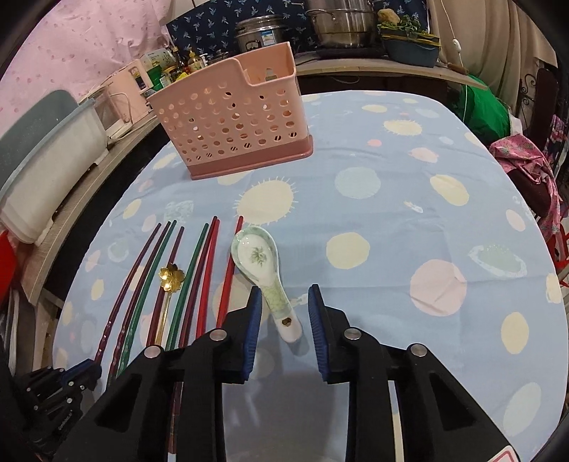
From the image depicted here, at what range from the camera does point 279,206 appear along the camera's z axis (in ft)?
0.721

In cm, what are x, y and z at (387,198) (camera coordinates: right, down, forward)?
(9.6, -3.8, 19.1)

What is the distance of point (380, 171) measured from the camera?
8.49 inches

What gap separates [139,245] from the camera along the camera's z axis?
0.809 feet

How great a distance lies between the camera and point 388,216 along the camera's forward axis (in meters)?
0.179

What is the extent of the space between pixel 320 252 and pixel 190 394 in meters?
0.144

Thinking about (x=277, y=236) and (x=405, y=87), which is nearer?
(x=277, y=236)

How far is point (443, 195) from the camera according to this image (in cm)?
17.7

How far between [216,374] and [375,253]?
0.141 m

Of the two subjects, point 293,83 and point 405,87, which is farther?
point 405,87

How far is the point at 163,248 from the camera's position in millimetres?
228

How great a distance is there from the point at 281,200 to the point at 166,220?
0.156 metres

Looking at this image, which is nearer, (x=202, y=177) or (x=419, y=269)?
(x=419, y=269)

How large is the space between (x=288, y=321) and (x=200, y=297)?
8.3cm

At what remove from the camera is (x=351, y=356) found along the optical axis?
7.0cm

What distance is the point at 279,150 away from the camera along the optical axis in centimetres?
25.9

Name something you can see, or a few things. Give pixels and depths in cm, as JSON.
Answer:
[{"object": "blue cloth", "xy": [409, 220], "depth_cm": 17.1}, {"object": "white ceramic spoon", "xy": [261, 263], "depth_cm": 17.8}, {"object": "pink perforated utensil basket", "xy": [230, 117], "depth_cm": 22.2}]

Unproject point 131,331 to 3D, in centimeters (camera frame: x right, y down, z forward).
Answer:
(-15.8, 9.4, 17.0)
